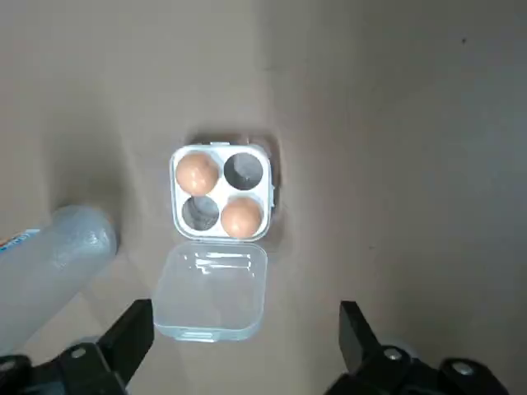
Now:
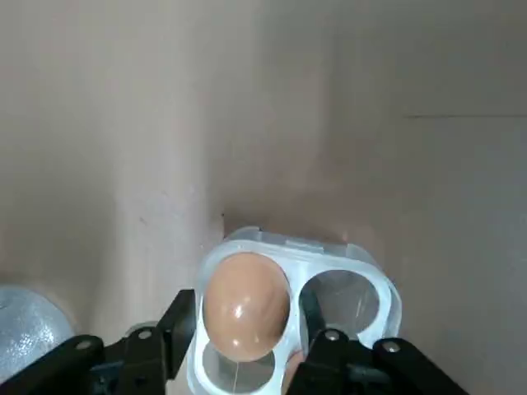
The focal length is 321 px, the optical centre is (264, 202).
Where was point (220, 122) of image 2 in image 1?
[168, 89]
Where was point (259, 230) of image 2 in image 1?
[201, 145]
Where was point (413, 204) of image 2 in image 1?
[279, 115]
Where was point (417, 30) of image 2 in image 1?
[258, 21]
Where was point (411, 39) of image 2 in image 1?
[257, 27]
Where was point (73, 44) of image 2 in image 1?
[80, 59]
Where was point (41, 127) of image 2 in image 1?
[71, 110]
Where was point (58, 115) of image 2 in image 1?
[79, 101]
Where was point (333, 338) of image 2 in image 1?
on the gripper
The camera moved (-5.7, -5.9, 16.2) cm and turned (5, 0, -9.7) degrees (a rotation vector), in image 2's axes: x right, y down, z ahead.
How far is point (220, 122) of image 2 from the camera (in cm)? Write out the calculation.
Match in image 1: (168, 89)
Lens distortion: small
Corrected for the turn = (168, 89) rotated by (-5, 0, 9.7) degrees = (188, 106)
Shift in x = 188 - 220 = -32 px
Pixels from centre = 188 - 264 = -76 px
Depth = (focal length * move right - pixels from centre * move ahead) / shift = (321 * (-5.7) - (-76) * 16.2) / (-32) = (-1829.7 - (-1231.2)) / (-32) = -598.5 / (-32) = 18.7 cm
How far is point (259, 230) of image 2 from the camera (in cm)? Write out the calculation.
Match in image 1: (201, 145)
Lens distortion: small
Corrected for the turn = (201, 145) rotated by (-5, 0, 9.7) degrees = (210, 164)
Shift in y = 164 - 230 = -66 px
Pixels from centre = 164 - 202 = -38 px
Depth = (focal length * move down - pixels from centre * move ahead) / shift = (321 * (-5.9) - (-38) * 16.2) / (-66) = (-1893.9 - (-615.6)) / (-66) = -1278.3 / (-66) = 19.4 cm
